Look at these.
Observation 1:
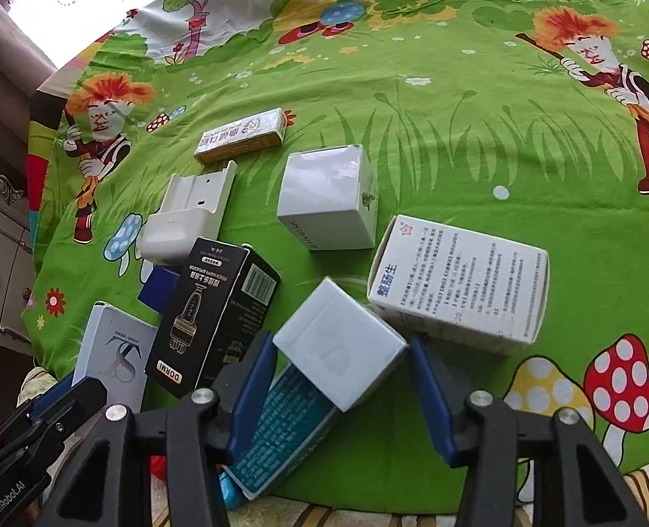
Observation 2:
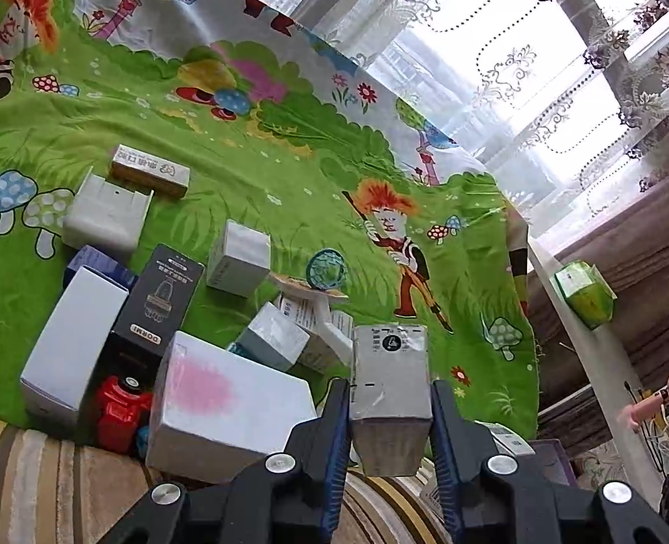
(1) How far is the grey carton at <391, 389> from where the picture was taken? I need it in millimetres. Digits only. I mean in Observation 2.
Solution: 102
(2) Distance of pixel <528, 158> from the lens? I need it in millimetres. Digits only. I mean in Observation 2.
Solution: 817
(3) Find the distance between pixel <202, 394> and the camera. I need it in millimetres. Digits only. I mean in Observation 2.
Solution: 168
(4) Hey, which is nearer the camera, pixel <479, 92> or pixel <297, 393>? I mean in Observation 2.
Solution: pixel <297, 393>
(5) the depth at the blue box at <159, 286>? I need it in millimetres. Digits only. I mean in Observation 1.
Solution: 177
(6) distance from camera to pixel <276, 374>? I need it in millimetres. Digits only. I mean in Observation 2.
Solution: 215
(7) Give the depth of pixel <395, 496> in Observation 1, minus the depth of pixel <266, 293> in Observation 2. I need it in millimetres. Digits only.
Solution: -225
